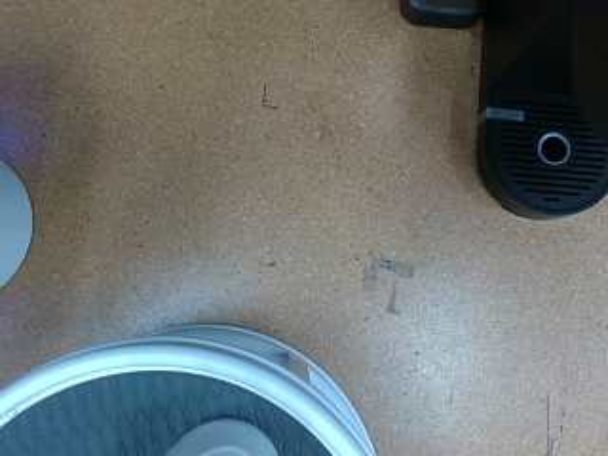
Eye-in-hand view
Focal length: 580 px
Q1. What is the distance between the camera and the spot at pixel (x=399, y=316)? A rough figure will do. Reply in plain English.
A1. From where the picture was taken, the spot at pixel (x=399, y=316) is about 518 millimetres away.

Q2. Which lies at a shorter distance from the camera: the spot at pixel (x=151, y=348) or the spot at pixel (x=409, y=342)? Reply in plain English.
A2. Between the spot at pixel (x=151, y=348) and the spot at pixel (x=409, y=342), the one that comes first in depth is the spot at pixel (x=151, y=348).

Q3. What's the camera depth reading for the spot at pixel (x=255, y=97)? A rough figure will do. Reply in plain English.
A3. The distance from the camera to the spot at pixel (x=255, y=97) is 539 millimetres.

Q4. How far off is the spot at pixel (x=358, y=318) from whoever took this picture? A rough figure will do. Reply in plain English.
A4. The spot at pixel (x=358, y=318) appears at a camera distance of 517 millimetres.

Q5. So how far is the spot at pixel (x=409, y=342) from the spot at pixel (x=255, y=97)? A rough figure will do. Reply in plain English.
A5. The real-world distance between the spot at pixel (x=409, y=342) and the spot at pixel (x=255, y=97) is approximately 263 millimetres.

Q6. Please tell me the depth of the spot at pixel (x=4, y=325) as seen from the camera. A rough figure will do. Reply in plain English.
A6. The distance from the camera to the spot at pixel (x=4, y=325) is 513 millimetres.

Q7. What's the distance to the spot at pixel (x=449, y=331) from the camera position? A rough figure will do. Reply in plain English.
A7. From where the picture was taken, the spot at pixel (x=449, y=331) is about 517 millimetres away.

